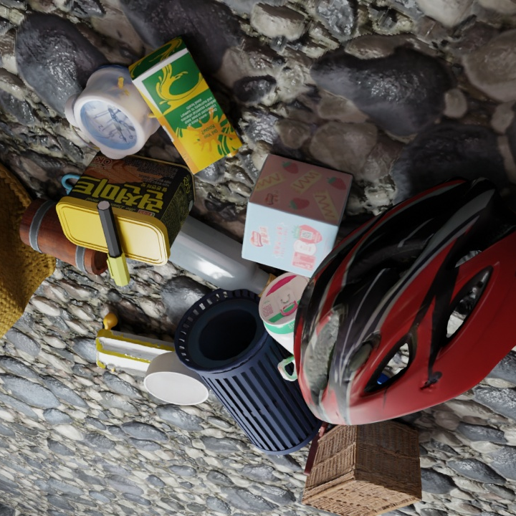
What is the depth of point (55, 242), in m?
0.852
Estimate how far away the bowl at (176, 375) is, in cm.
103.9
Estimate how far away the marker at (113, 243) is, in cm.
72.7
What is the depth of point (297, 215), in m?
0.660
